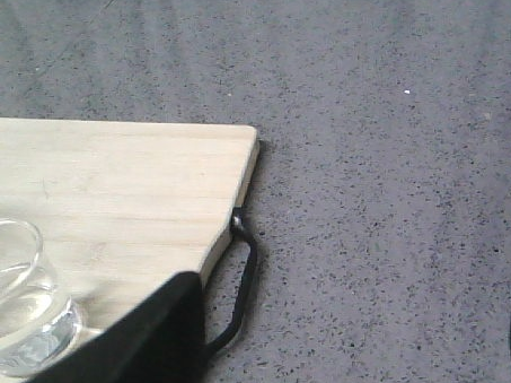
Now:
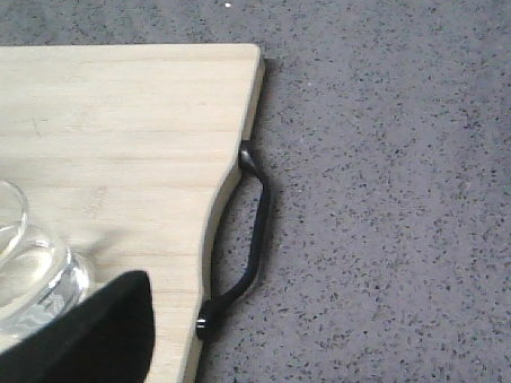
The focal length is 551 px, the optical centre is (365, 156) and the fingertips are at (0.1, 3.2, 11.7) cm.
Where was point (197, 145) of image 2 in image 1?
[193, 209]
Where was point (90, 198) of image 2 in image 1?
[90, 252]
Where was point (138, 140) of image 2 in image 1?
[138, 203]
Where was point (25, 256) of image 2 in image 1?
[25, 298]
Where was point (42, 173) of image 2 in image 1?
[47, 228]
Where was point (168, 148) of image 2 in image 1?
[166, 211]
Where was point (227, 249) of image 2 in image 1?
[212, 305]
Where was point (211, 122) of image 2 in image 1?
[207, 190]
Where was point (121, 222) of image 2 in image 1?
[116, 274]
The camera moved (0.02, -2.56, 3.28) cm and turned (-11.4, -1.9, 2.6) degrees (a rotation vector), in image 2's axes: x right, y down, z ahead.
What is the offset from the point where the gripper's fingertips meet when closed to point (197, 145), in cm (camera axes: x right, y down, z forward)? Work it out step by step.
Match in image 1: (193, 209)
Lens distortion: small
With the camera's turn undone = (193, 209) rotated by (11.4, 1.9, -2.6) degrees = (213, 106)
Shift in y = 106 - 145 = -39 px
Pixels from centre = 106 - 156 = -50 px
Depth = (focal length * move down - pixels from centre * move ahead) / shift = (551 * (-2.56) - (-50) * 3.28) / (-39) = (-1410.56 - (-164)) / (-39) = -1246.56 / (-39) = 32.0 cm
Right of the camera = (x - centre x) * depth / focal length = (197 - 365) * 32.0 / 551 = -9.8 cm
Down from the camera = (y - centre y) * depth / focal length = (145 - 156) * 32.0 / 551 = -0.6 cm
From the fingertips = (right, down, depth) - fingertips = (-9.8, -0.6, 32.0) - (0.1, 3.2, 11.7) = (-9.9, -3.8, 20.3) cm
Between the fingers? no
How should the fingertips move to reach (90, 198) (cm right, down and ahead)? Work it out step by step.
Match in image 1: (90, 252)
Lens distortion: small
With the camera's turn undone = (90, 252) rotated by (11.4, 1.9, -2.6) degrees = (119, 152)
Shift in y = 152 - 198 = -46 px
Pixels from centre = 152 - 156 = -4 px
Depth = (focal length * move down - pixels from centre * move ahead) / shift = (551 * (-2.56) - (-4) * 3.28) / (-46) = (-1410.56 - (-13.12)) / (-46) = -1397.44 / (-46) = 30.4 cm
Right of the camera ≈ -15.0 cm
Down from the camera ≈ 2.3 cm
From the fingertips = (right, down, depth) - fingertips = (-15.0, 2.3, 30.4) - (0.1, 3.2, 11.7) = (-15.1, -0.9, 18.7) cm
Between the fingers? no
